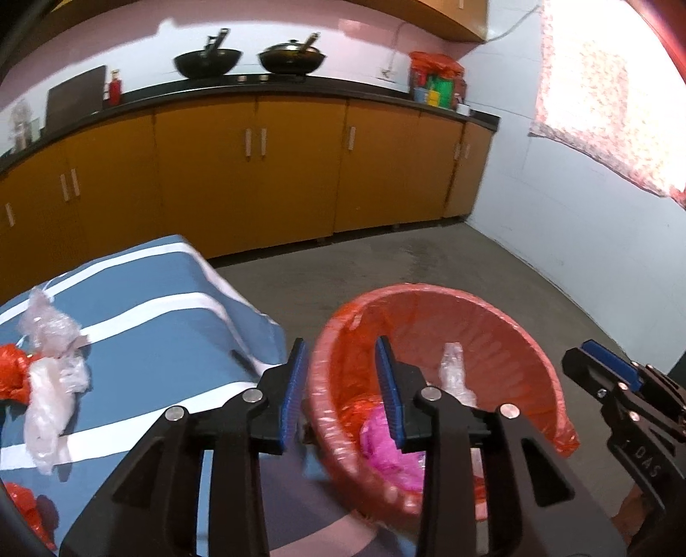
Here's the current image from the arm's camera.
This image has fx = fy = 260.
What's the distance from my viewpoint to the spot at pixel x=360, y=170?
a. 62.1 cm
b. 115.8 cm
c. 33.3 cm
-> b.
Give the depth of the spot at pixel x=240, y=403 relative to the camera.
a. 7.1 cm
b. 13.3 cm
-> a.
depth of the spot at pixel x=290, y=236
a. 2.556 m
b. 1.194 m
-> b.
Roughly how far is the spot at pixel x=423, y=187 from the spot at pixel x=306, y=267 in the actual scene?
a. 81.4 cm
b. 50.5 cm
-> a.
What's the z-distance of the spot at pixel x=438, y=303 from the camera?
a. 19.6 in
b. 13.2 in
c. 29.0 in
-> b.
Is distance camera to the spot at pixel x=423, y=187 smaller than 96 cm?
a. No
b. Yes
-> a.
